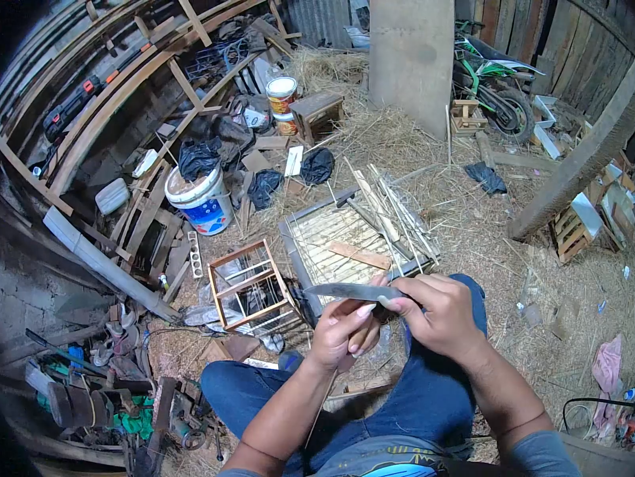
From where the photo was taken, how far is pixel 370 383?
793 mm

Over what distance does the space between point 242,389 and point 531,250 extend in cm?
124.0

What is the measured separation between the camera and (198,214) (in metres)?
1.08

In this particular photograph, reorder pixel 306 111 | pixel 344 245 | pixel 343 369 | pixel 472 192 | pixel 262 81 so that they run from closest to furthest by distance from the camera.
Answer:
1. pixel 343 369
2. pixel 344 245
3. pixel 472 192
4. pixel 306 111
5. pixel 262 81

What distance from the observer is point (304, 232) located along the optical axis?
76.3cm

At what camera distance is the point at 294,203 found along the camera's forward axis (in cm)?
121.6

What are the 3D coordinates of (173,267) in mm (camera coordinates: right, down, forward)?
(-819, 159, 1210)

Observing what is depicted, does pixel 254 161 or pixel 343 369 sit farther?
pixel 254 161

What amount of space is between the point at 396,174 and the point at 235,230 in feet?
2.95

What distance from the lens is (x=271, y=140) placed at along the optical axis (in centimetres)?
149.8

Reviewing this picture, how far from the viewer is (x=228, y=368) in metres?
0.50

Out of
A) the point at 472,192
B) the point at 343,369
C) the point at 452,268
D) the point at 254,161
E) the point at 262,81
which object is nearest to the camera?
the point at 343,369

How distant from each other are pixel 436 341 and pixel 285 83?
4.845 feet

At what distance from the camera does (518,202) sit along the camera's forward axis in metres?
0.93

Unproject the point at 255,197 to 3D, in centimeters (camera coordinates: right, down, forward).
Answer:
(-33.7, -21.7, 127.8)

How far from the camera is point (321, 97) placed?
1.22 m

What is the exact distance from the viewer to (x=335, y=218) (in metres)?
0.76

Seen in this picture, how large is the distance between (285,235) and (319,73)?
1536 mm

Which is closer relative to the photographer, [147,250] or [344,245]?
[344,245]

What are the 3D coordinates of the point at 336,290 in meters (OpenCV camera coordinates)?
(0.021, 0.057, 0.267)

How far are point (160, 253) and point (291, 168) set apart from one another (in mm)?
883

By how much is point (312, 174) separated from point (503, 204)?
1007mm

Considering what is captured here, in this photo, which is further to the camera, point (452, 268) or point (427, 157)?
point (427, 157)
